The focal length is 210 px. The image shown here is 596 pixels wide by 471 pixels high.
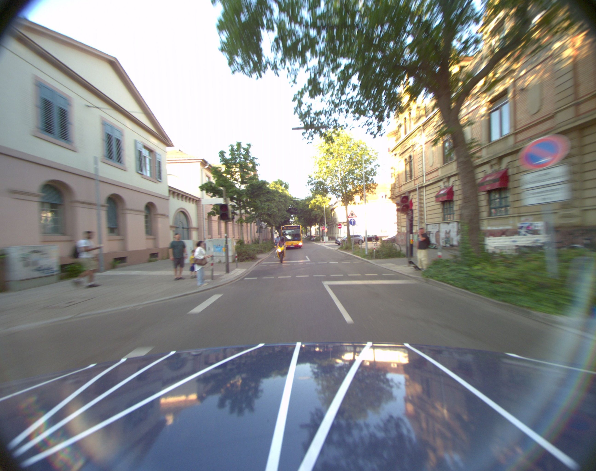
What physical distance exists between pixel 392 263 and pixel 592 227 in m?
6.85

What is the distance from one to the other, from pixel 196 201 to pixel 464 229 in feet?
69.9

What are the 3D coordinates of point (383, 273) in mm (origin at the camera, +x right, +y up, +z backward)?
(3672, -1554, -9102)

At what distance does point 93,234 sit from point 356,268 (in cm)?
1257

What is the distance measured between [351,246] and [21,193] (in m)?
19.0

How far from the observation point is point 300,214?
5177cm

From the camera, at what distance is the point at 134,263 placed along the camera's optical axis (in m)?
12.0

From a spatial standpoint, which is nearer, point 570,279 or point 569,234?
point 570,279

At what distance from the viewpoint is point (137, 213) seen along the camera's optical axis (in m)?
12.5

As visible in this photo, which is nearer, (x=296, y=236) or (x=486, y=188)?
(x=486, y=188)

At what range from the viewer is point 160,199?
1458cm

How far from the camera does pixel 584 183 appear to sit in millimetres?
7650

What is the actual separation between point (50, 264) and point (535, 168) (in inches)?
558

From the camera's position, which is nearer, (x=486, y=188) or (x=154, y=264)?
(x=486, y=188)

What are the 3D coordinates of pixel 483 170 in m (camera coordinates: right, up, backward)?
(10.23, 3.71, -11.63)

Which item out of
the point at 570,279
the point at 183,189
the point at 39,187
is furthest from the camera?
the point at 183,189

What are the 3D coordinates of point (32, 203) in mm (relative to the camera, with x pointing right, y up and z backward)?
(-9473, 1222, -7436)

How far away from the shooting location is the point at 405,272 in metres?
8.92

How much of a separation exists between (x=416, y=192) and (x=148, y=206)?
2061cm

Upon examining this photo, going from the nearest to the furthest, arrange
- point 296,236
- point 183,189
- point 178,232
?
point 178,232
point 183,189
point 296,236

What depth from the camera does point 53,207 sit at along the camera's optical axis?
9697 millimetres

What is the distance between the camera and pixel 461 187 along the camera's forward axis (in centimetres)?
569

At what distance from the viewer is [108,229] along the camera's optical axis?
11.0 m
